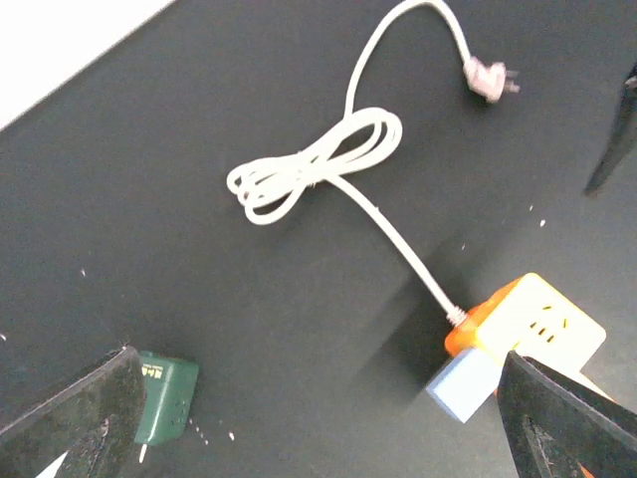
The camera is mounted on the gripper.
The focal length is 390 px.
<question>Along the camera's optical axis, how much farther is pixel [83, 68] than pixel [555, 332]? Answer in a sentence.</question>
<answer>Measured from the camera, pixel [83, 68] sits behind pixel [555, 332] by 20.3 cm.</answer>
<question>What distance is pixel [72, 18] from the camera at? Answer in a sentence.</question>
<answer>Measured from the camera, pixel [72, 18] is 42.1 cm away.</answer>
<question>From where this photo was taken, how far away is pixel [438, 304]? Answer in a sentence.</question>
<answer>The distance from the camera to pixel [438, 304] is 34.2 cm.</answer>
